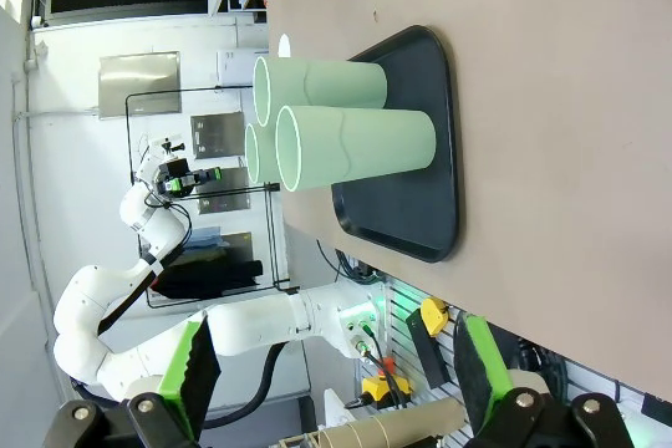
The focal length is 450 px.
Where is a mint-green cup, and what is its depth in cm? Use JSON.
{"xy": [327, 144], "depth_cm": 42.4}
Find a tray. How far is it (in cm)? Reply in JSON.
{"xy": [405, 213], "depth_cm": 56.0}
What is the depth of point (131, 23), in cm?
377.4
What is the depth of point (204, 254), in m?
4.09
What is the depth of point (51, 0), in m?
3.46
